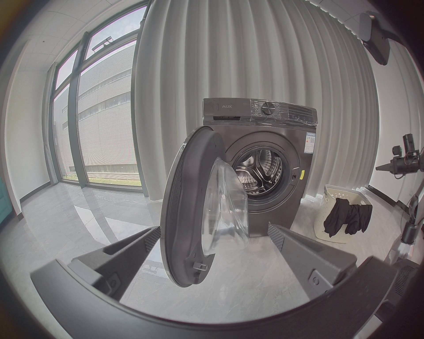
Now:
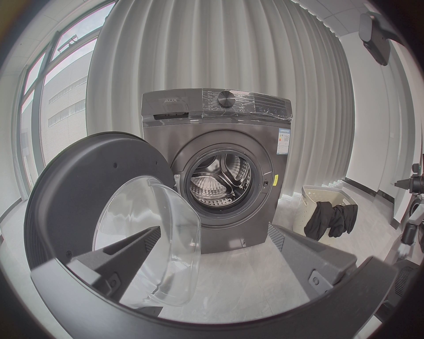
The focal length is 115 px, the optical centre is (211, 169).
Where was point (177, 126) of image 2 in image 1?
[230, 126]
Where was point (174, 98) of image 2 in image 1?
[229, 104]
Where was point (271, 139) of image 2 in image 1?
[300, 140]
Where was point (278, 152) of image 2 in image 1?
[305, 151]
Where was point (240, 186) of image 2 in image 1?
[270, 181]
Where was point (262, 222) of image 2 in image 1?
[287, 212]
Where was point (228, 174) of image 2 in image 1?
[261, 169]
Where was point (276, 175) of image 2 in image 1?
[303, 171]
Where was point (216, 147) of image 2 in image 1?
[257, 144]
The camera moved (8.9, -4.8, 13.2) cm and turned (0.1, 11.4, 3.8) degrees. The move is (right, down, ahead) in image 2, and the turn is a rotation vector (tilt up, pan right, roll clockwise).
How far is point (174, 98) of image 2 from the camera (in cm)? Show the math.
In image 1: (229, 104)
Lens distortion: too large to triangulate
Estimated depth ~ 32.9 cm
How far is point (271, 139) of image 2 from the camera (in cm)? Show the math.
In image 1: (300, 140)
Lens distortion: too large to triangulate
Estimated depth ~ 41.7 cm
